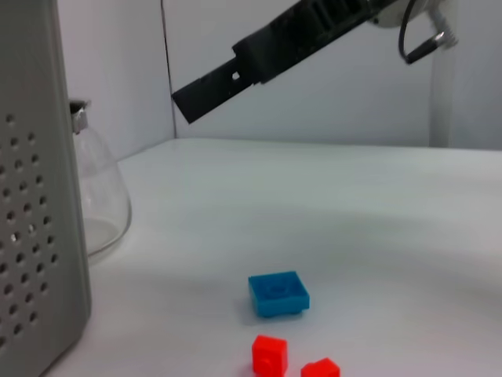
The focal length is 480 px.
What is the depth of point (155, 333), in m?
0.277
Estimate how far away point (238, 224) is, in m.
0.427
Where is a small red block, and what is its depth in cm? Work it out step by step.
Position in the image: (269, 349)
Edge pixels: (252, 356), (286, 356)
Apparent size = 286 - 252 = 34 px
True size ≈ 1.7 cm
Depth = focal length * true size / apparent size = 480 * 1.7 / 34 = 24.0 cm
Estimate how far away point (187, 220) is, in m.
0.445
